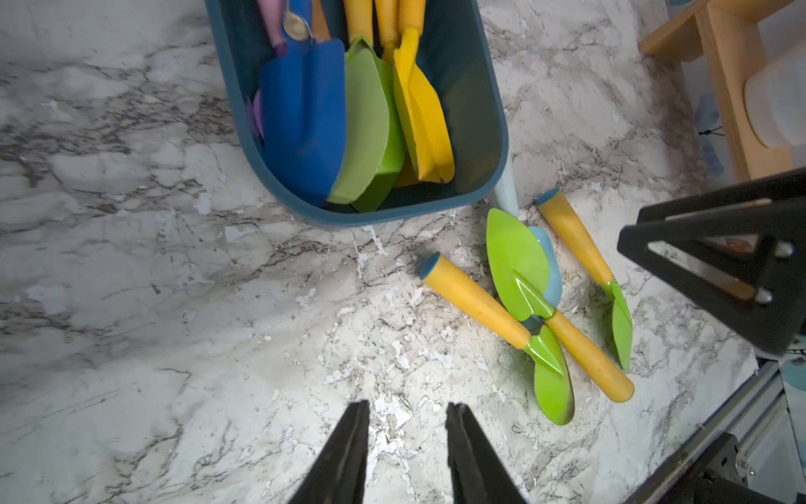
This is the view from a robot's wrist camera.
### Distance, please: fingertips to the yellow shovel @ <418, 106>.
203mm.

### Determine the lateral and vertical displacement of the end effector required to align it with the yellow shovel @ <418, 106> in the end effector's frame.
9mm to the right and 87mm up.

